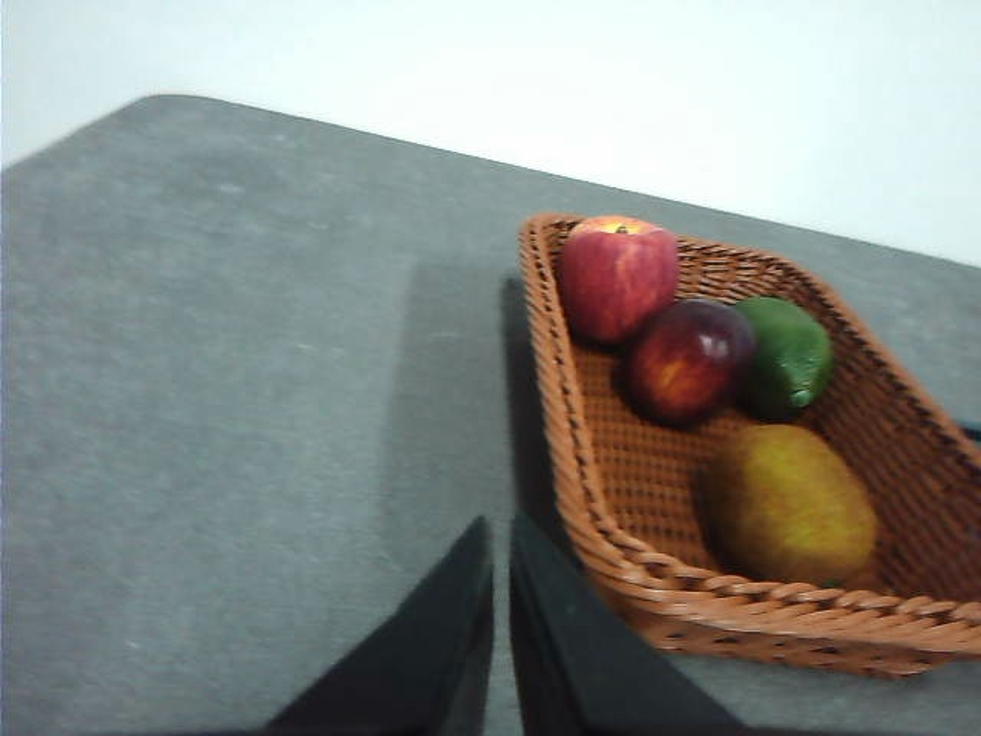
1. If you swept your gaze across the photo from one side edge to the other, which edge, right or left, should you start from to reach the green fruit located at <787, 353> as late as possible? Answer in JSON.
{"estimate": "left"}
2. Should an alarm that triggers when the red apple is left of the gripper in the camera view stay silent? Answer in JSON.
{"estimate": "yes"}
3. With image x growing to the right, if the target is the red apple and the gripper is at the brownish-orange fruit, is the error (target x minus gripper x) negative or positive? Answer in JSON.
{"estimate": "negative"}
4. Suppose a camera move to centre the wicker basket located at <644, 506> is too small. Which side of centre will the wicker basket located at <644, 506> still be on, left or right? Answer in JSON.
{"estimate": "right"}
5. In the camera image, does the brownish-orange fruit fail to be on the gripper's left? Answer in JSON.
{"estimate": "yes"}
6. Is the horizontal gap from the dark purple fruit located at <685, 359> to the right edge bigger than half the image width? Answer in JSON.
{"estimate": "no"}
